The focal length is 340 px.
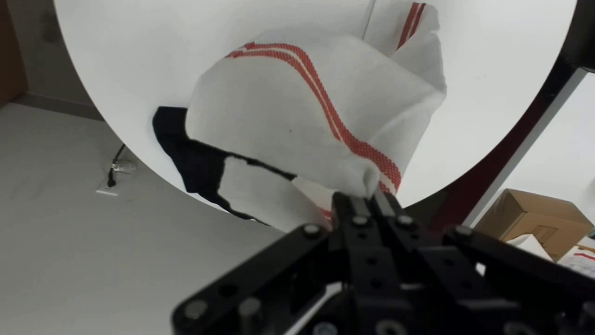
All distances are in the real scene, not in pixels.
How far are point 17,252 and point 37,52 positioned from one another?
0.943m

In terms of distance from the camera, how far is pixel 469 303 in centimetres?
8.1

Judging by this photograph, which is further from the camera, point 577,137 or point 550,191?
point 550,191

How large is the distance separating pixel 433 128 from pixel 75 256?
1058 millimetres

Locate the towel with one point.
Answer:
(279, 102)

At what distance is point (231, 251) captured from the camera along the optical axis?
1173 mm

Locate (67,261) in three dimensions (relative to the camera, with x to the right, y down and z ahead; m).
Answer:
(-0.682, 0.273, 1.006)

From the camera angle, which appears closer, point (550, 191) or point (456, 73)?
point (456, 73)

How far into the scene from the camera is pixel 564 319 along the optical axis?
0.095 meters

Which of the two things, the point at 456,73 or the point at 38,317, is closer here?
the point at 456,73

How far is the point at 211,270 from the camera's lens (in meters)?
1.100

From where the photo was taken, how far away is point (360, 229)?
12.5cm

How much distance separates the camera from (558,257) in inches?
33.01

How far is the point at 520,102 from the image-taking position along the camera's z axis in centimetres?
67.4

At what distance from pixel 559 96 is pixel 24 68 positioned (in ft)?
6.409

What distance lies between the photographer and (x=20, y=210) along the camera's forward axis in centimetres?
109.8

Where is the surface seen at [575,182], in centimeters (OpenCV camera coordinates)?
(64.3, 3.1, 79.3)

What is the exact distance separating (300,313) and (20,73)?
1913mm
